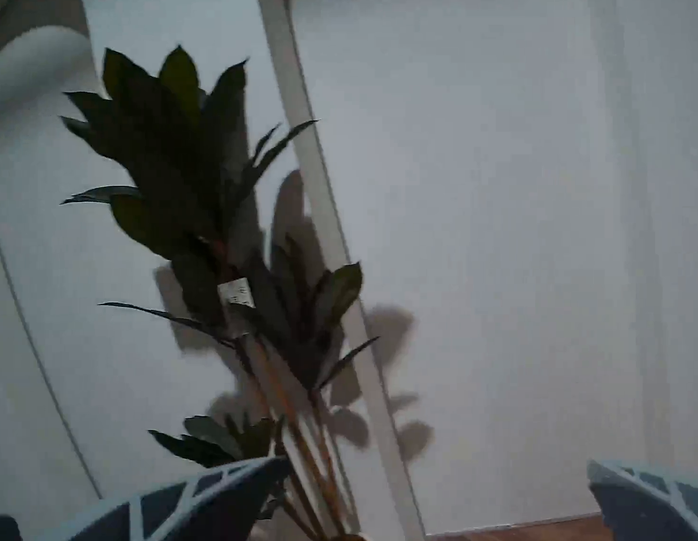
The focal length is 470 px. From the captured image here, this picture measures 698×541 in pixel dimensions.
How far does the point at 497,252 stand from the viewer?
49.92 inches

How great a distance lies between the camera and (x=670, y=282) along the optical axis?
0.98 m

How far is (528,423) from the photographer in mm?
1321

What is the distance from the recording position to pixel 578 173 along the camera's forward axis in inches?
46.17

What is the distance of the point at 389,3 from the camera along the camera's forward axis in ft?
4.08

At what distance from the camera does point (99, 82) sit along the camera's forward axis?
1498mm

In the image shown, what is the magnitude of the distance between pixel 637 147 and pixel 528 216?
32.9cm

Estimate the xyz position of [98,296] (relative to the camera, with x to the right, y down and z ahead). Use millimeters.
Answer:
(-857, 77, 1639)

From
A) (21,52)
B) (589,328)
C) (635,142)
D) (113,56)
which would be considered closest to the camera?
(113,56)

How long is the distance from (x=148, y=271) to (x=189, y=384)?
39.2 centimetres

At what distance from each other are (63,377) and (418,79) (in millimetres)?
1625

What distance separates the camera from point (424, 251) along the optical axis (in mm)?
1327

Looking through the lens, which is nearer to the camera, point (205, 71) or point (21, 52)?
point (205, 71)

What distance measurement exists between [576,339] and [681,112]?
0.65 metres

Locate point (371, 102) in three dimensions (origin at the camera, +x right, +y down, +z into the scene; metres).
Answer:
(0.053, -0.459, 1.302)

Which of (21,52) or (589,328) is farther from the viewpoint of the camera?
(21,52)

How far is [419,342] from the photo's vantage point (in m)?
1.38

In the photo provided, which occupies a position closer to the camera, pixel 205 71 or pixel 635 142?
pixel 635 142

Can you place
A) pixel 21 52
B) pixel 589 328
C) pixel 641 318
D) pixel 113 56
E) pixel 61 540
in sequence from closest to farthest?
pixel 61 540
pixel 113 56
pixel 641 318
pixel 589 328
pixel 21 52

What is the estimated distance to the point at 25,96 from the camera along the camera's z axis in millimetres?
1586

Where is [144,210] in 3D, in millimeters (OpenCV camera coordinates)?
(-416, -124, 993)

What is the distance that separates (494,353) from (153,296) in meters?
1.10

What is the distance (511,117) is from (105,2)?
1119 mm
